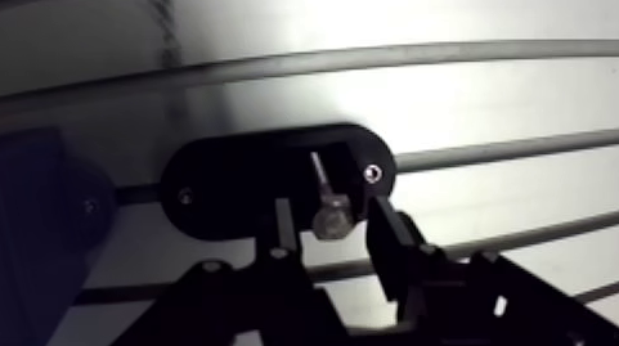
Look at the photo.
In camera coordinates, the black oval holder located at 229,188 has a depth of 0.21m.
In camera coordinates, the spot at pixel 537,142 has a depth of 0.24m.
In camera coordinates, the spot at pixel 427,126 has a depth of 0.23m.
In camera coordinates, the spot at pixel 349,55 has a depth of 0.22m.
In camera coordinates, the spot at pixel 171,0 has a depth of 0.20m.
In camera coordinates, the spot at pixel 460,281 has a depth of 0.12m.
